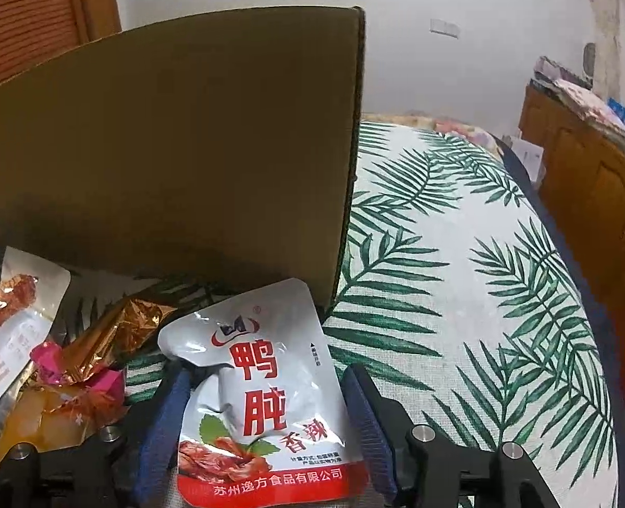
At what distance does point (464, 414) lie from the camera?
0.368 ft

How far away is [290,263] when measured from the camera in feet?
0.433

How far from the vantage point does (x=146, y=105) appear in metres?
0.086

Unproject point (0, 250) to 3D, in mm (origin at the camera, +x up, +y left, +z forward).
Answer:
(13, 247, 166)

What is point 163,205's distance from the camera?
117 mm

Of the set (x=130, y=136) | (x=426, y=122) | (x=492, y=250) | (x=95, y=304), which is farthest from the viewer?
(x=426, y=122)

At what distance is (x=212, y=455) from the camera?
0.285 feet

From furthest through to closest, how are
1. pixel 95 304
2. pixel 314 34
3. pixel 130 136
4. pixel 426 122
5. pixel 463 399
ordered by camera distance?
pixel 426 122, pixel 95 304, pixel 463 399, pixel 130 136, pixel 314 34

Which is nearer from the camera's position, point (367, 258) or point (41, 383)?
point (41, 383)

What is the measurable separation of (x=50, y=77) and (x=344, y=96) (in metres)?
0.103

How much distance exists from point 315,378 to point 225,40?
115 mm

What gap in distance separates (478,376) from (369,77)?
1.964 m

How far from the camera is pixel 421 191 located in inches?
9.26

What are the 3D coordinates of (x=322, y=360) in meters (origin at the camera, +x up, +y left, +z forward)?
(-0.041, -0.004, 0.119)

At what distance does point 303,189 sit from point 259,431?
8.2 cm

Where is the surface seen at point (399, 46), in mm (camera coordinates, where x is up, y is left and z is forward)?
(1208, -546, 1541)

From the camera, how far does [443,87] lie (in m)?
1.674

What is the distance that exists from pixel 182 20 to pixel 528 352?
199 mm

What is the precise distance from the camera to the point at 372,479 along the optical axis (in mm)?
74

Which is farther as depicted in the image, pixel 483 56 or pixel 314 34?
pixel 483 56

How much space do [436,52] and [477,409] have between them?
6.592ft

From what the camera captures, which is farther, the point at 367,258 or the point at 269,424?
the point at 367,258

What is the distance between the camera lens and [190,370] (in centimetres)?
10.5
